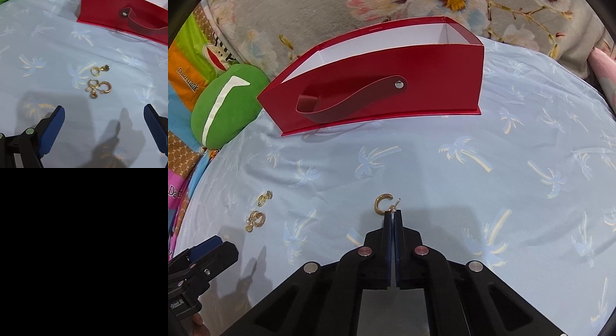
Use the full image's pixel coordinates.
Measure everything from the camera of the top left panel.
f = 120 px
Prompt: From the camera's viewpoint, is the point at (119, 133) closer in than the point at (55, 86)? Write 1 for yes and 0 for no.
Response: 1

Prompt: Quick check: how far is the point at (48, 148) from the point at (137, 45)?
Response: about 241 mm

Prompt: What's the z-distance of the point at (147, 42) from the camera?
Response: about 242 mm

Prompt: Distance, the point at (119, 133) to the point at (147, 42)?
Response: about 219 mm

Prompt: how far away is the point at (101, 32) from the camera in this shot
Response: about 235 mm

